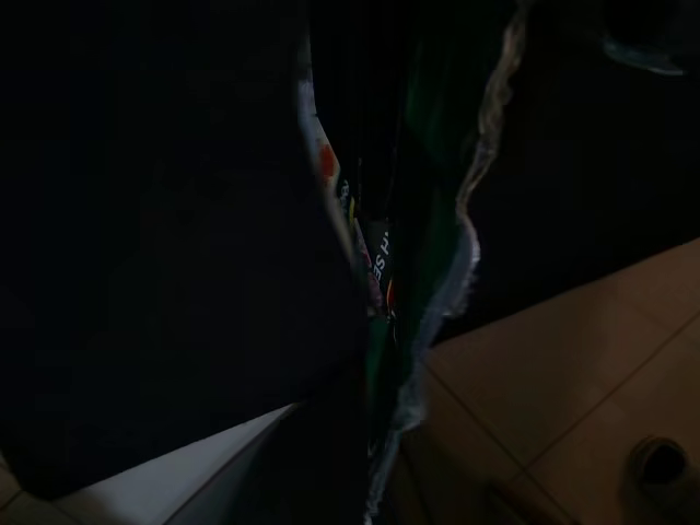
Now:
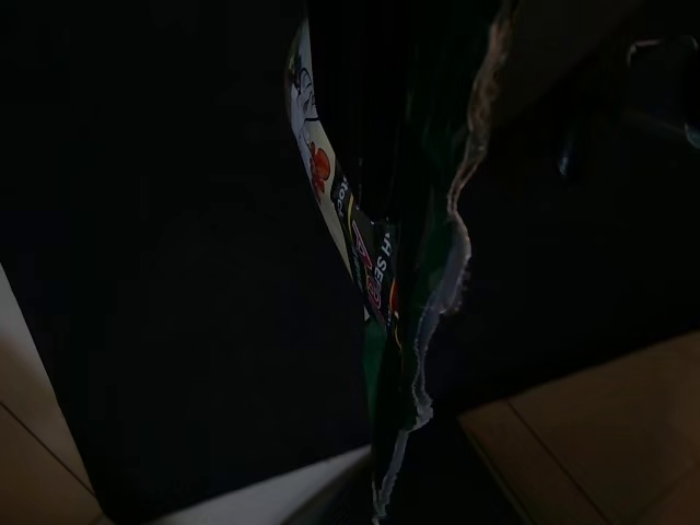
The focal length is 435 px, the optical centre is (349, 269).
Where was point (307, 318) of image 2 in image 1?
[209, 289]
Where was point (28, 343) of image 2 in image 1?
out of view
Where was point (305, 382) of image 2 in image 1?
[214, 351]
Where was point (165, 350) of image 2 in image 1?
[70, 329]
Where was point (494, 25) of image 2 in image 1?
on the gripper
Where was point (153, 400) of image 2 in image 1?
[64, 379]
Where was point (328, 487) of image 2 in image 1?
[246, 449]
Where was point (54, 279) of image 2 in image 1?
out of view
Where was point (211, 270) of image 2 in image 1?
[107, 247]
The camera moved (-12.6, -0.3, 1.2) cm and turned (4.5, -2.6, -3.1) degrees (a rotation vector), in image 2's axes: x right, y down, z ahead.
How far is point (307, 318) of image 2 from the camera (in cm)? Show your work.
In image 1: (209, 289)
Lens distortion: small
Corrected for the turn = (209, 289) rotated by (-4.5, 2.6, 3.1) degrees = (228, 316)
Disparity in x = 228 - 307 = -79 px
Pixels from centre = 228 - 349 = -121 px
Depth = (focal length * move right - pixels from centre * move ahead) / disparity = (435 * (-12.6) - (-121) * 1.2) / (-79) = (-5481 - (-145.2)) / (-79) = -5335.8 / (-79) = 67.5 cm
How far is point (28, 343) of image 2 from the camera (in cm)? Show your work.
In image 1: out of view, so can't triangulate
Estimated depth: about 66.0 cm
